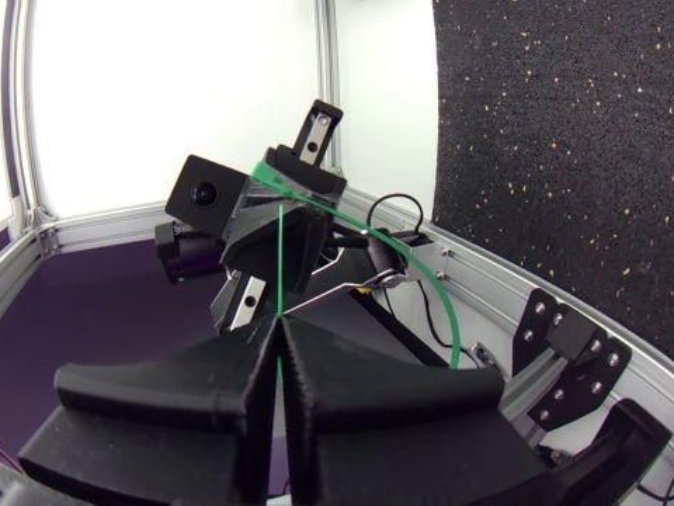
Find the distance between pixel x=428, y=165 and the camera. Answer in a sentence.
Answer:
Pixel x=428, y=165 sits about 51.0 centimetres away.
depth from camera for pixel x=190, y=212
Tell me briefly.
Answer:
About 18.6 centimetres from the camera.
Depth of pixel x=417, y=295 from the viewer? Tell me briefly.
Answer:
Around 60.2 centimetres.
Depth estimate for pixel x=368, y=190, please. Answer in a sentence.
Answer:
Its depth is about 69.5 centimetres.
